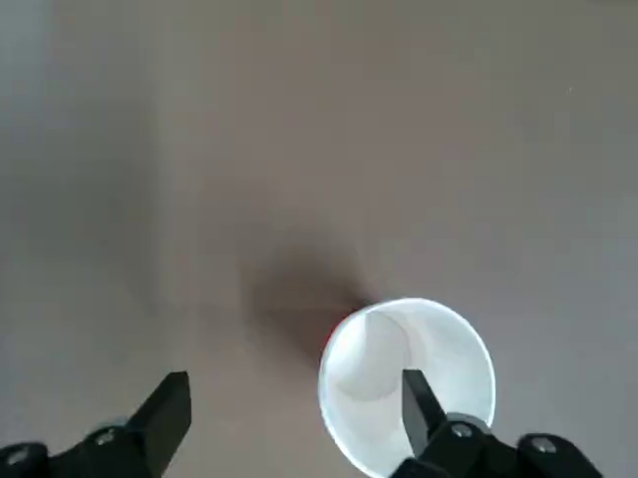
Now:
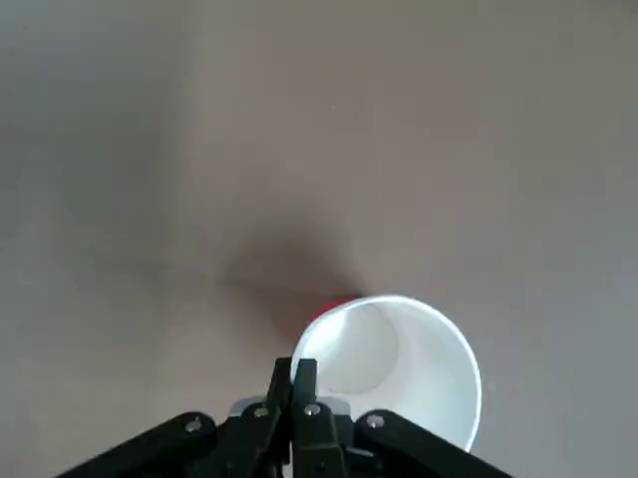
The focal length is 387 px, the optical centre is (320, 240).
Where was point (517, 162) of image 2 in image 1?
[464, 163]
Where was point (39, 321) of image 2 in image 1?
[43, 390]
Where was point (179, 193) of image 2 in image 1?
[158, 247]
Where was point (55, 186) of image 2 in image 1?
[41, 261]
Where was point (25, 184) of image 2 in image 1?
[13, 264]
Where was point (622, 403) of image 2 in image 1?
[605, 368]
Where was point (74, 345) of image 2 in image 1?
[80, 407]
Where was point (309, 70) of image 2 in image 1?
[258, 115]
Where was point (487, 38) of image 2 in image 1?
[415, 58]
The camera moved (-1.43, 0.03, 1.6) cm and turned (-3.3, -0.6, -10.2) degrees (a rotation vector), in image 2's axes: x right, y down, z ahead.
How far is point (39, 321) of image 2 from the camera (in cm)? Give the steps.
In image 1: (43, 390)
Lens distortion: small
With the camera's turn undone = (43, 390) rotated by (3.3, 0.6, 10.2) degrees = (34, 315)
Disparity in y = 315 - 321 = -6 px, too small to triangulate
Depth: about 20.3 cm
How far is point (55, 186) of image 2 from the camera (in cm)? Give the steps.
In image 1: (41, 261)
Lens distortion: small
With the camera's turn undone = (41, 261) rotated by (3.3, 0.6, 10.2) degrees = (49, 190)
Disparity in x = 49 - 55 = -6 px, too small to triangulate
Depth: about 20.8 cm
